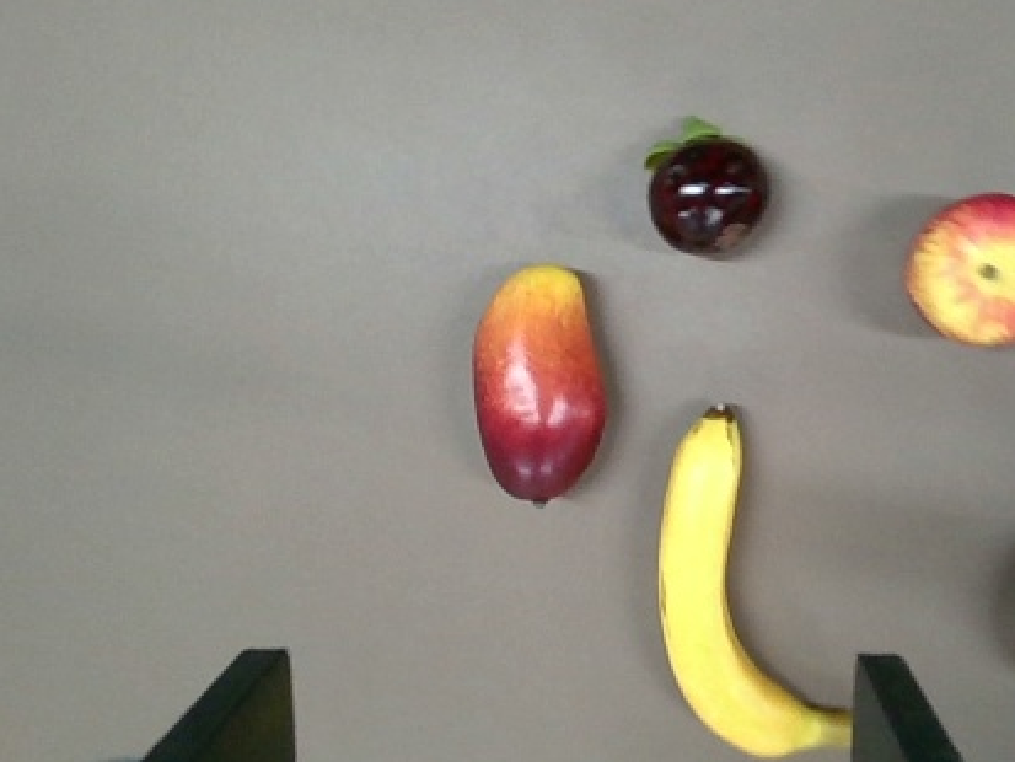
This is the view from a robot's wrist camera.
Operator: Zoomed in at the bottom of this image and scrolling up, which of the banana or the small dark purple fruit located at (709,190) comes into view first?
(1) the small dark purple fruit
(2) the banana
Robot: (2)
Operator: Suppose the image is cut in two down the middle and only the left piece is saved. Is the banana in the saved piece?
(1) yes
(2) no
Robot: (2)
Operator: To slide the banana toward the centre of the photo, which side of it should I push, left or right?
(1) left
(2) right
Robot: (2)
